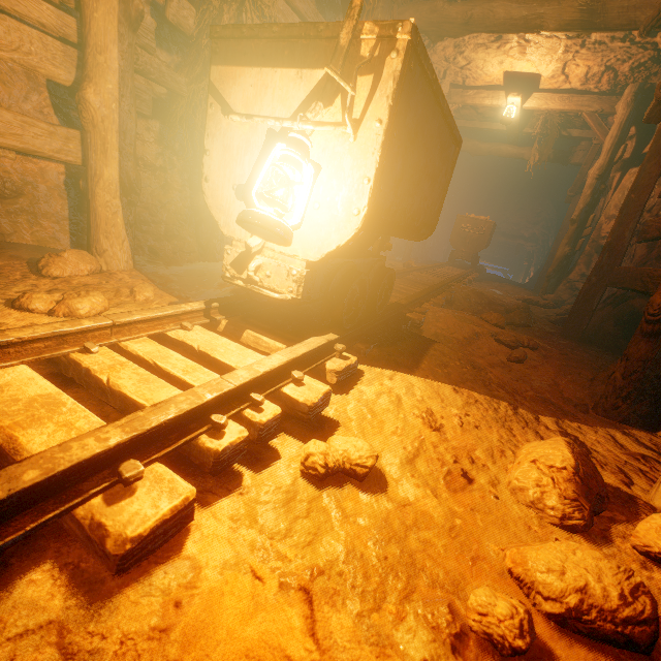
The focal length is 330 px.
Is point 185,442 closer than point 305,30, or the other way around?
point 185,442

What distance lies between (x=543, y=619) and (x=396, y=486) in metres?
0.51

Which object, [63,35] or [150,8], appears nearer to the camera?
[63,35]

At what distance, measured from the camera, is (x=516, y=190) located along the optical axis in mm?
14766

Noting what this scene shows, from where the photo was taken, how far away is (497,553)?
1029mm

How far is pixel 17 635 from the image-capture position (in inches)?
22.6

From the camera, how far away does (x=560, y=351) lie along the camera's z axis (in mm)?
3510

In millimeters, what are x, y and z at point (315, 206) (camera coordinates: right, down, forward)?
(-69, -574, 1523)

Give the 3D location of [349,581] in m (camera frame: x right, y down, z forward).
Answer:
(0.05, 0.67, 0.88)

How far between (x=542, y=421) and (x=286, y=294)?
5.67 ft

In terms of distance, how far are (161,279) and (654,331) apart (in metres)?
3.73

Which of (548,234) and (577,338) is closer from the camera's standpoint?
(577,338)

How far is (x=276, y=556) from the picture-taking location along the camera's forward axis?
2.87ft

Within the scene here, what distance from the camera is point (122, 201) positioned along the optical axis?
9.16 feet

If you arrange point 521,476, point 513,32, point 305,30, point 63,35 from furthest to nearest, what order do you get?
point 513,32 → point 63,35 → point 305,30 → point 521,476

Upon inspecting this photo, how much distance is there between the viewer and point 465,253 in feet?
31.0

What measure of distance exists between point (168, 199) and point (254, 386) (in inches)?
125

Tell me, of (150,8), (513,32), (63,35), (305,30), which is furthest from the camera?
(513,32)

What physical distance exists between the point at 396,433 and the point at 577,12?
567 centimetres

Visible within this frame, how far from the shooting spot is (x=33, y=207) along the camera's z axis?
289 centimetres

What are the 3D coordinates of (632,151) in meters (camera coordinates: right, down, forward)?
(6.18, -3.67, 6.76)

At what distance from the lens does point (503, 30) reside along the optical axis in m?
4.45

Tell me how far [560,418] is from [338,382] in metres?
1.50
